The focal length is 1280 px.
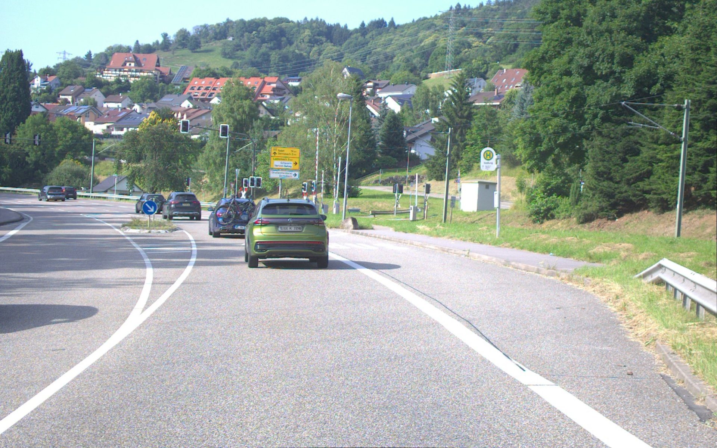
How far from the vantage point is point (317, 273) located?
1003 inches

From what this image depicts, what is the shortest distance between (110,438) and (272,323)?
24.1 ft

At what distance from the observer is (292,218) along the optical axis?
2613cm

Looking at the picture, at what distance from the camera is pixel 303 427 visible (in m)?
8.67

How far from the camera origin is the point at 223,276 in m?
24.1

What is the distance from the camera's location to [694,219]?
240ft

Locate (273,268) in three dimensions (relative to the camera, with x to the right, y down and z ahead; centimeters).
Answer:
(-174, 103, 2689)

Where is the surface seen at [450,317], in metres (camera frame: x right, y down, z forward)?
(1.23, 1.26, 16.56)

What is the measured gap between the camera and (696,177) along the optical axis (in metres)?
64.9

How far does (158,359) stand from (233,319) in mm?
4003

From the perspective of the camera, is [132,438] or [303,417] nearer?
[132,438]

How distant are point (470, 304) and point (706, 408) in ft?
30.4

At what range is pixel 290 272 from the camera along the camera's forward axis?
84.3 ft

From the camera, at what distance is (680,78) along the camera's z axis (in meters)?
77.4

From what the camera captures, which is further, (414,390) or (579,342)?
(579,342)

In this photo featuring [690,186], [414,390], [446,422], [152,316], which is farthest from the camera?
[690,186]

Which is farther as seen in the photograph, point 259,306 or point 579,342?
point 259,306

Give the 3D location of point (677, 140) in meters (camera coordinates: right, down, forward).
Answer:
(19.09, -4.66, 76.12)

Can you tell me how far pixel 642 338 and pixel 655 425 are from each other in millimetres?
5962

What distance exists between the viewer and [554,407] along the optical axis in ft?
31.2

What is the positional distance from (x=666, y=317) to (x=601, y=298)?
207 inches

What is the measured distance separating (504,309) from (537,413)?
8.73m

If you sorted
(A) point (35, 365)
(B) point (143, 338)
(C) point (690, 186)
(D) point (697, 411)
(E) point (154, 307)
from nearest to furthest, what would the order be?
1. (D) point (697, 411)
2. (A) point (35, 365)
3. (B) point (143, 338)
4. (E) point (154, 307)
5. (C) point (690, 186)
